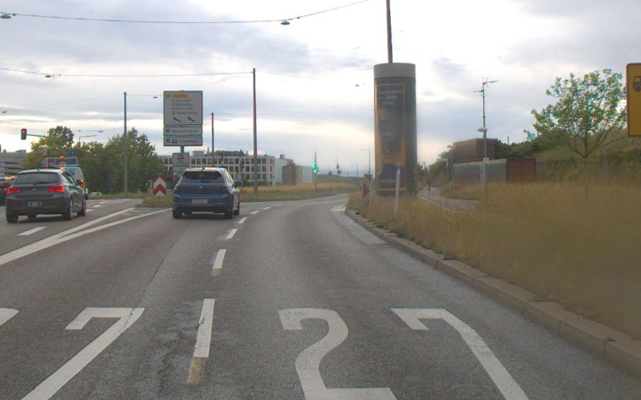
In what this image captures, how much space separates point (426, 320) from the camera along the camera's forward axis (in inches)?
356

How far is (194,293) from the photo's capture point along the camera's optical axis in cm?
1069

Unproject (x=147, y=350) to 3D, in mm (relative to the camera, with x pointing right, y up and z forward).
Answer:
(-1424, -1187, 7335)

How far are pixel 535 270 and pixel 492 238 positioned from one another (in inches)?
136

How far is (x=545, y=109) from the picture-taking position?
35268mm

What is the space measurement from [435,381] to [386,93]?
23.8 meters

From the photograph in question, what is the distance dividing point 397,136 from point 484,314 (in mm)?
20636

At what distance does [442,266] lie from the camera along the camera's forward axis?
13.2 m

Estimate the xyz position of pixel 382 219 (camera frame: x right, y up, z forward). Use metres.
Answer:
(1.53, -0.46, 22.21)

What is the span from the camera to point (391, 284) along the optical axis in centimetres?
1185

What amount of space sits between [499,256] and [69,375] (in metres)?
6.35

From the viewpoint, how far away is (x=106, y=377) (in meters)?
6.51

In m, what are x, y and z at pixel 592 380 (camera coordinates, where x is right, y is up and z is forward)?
(2.00, -1.26, 6.63)

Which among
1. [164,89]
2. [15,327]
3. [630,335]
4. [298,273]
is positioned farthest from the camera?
[164,89]

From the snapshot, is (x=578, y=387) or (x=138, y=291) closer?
(x=578, y=387)

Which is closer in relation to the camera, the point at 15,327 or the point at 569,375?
the point at 569,375

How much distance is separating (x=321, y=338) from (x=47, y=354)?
2.39 meters

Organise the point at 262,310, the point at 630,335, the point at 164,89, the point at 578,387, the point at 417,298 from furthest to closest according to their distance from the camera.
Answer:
the point at 164,89, the point at 417,298, the point at 262,310, the point at 630,335, the point at 578,387

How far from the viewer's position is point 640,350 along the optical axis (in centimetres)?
705

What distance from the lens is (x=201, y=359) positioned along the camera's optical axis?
701 cm

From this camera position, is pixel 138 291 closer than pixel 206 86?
Yes

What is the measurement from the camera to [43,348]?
7358 mm

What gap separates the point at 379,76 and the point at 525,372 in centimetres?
2382
